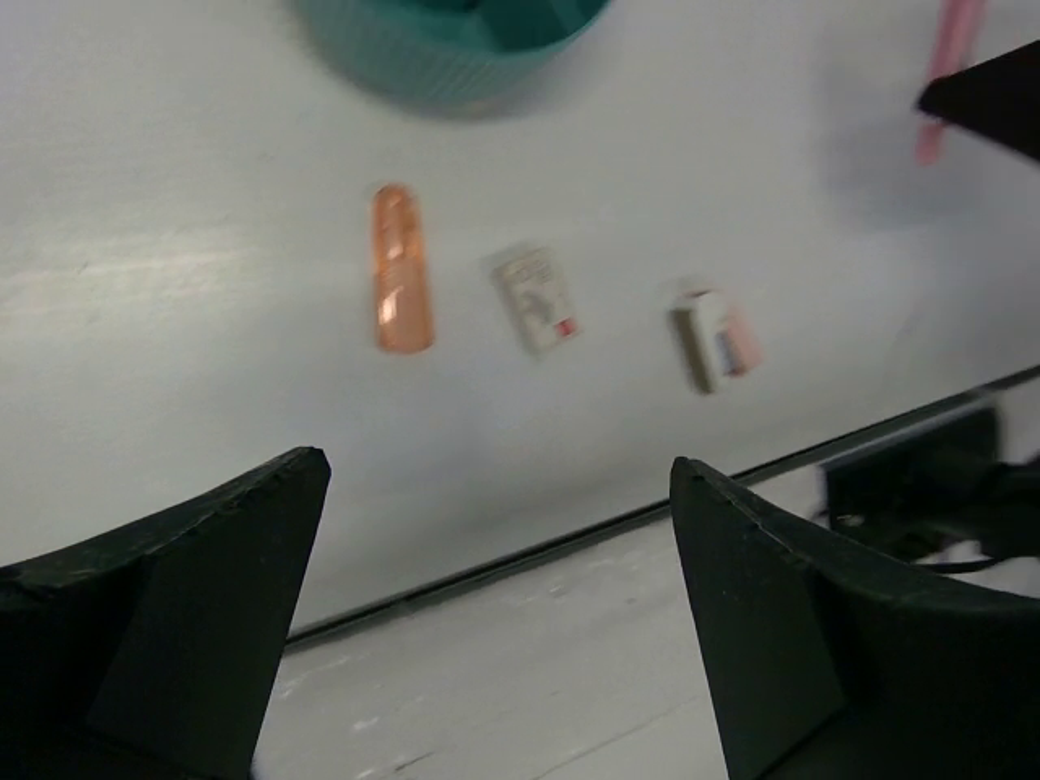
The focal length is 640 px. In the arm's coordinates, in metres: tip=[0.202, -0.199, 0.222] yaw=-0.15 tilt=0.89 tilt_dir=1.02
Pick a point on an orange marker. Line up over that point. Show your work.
Orange marker: pixel (402, 291)
Spot straight below the gripper: (339, 397)
Offset right in the picture ≈ 0.030 m
Offset up in the picture ≈ 0.055 m
Picture right, in the arm's axes = (cos(yaw), sin(yaw)) = (cos(-0.15), sin(-0.15)) = (0.989, -0.149)
Picture up, in the arm's axes = (-sin(yaw), cos(yaw)) = (0.149, 0.989)
Move = offset right * picture right + offset up * picture up = 0.030 * (0.989, -0.149) + 0.055 * (0.149, 0.989) = (0.038, 0.050) m
Target = tip + move = (0.202, -0.199) + (0.038, 0.050) = (0.240, -0.149) m
Length of the move = sqrt(0.038^2 + 0.050^2) = 0.063 m
Lined up before moving (within 0.02 m)? 0.063 >= 0.02, so no
